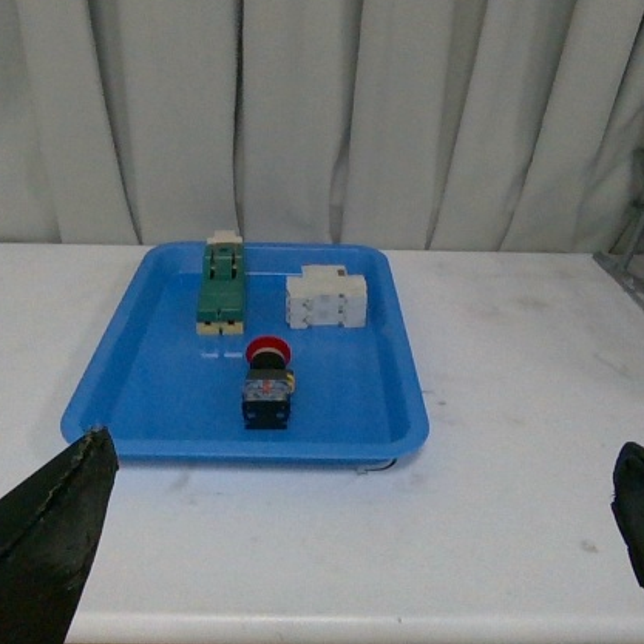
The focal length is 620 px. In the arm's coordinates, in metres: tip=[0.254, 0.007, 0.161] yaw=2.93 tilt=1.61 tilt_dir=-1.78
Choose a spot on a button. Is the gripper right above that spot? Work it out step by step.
Button: pixel (266, 382)
Going straight down, the gripper lands: below the image
Gap right in the image ≈ -0.029 m
Gap up in the image ≈ 0.317 m
Image right, in the arm's axes = (cos(yaw), sin(yaw)) = (cos(2.93), sin(2.93)) = (-0.978, 0.210)
Image up, in the arm's axes = (-sin(yaw), cos(yaw)) = (-0.210, -0.978)
Move = gap right × image right + gap up × image up = -0.029 × (-0.978, 0.210) + 0.317 × (-0.210, -0.978) = (-0.038, -0.316) m
New position = tip + move = (0.254, 0.007) + (-0.038, -0.316) = (0.216, -0.309) m
Distance to move = √((-0.038)² + (-0.316)²) = 0.318 m
Lined up (within 0.02 m)? 0.318 ≥ 0.02, so no
